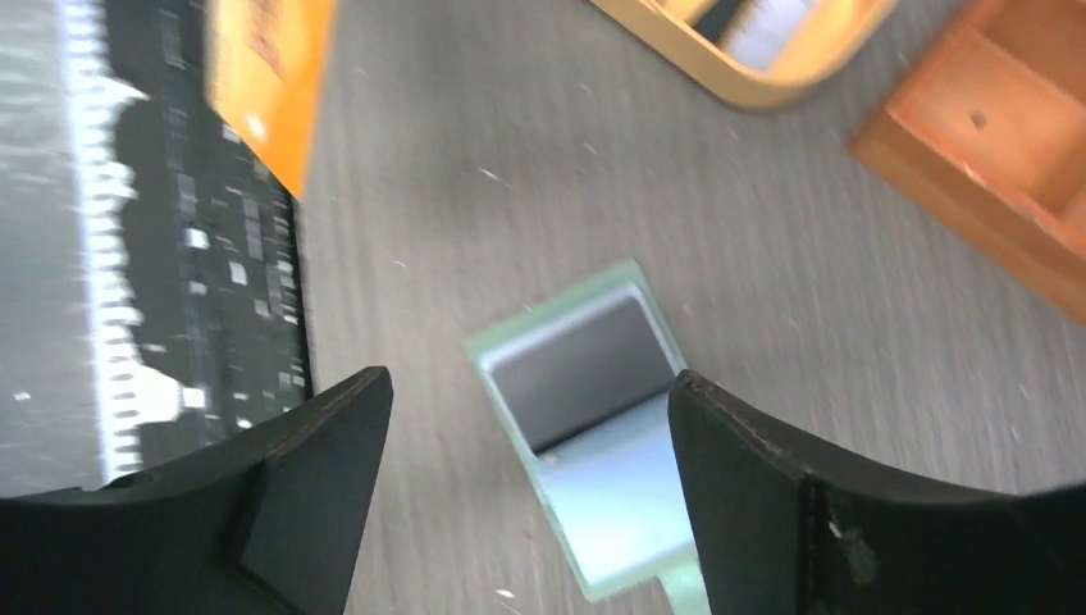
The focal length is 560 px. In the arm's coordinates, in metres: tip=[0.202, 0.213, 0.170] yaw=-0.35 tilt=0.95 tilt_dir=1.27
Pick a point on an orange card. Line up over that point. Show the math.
Orange card: pixel (269, 35)
Going straight down, the gripper lands at: (548, 367)
Offset right in the image ≈ -0.074 m
Offset up in the image ≈ 0.100 m
Image right, in the arm's axes = (cos(yaw), sin(yaw)) = (cos(-0.35), sin(-0.35)) = (0.939, -0.343)
Image up, in the arm's axes = (-sin(yaw), cos(yaw)) = (0.343, 0.939)
Move = offset right * image right + offset up * image up = -0.074 * (0.939, -0.343) + 0.100 * (0.343, 0.939) = (-0.035, 0.119) m
Target = tip + move = (0.202, 0.213) + (-0.035, 0.119) = (0.167, 0.332) m
Length of the move = sqrt((-0.035)^2 + 0.119^2) = 0.124 m
Lined up already (within 0.02 m)? 0.124 >= 0.02, so no
